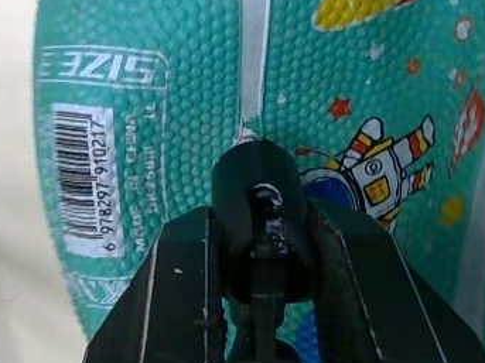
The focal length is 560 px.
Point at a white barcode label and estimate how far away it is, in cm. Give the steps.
Location: (84, 127)
Opposite edges: (80, 107), (94, 256)
Size in pixels = sqrt((94 - 80)^2 + (256 - 107)^2) = 150 px
Real size ≈ 3.2 cm
Depth = focal length * real size / size in pixels = 560 * 3.2 / 150 = 11.9 cm
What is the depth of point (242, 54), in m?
0.11
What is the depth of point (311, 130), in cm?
11.4
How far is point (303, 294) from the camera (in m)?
0.09
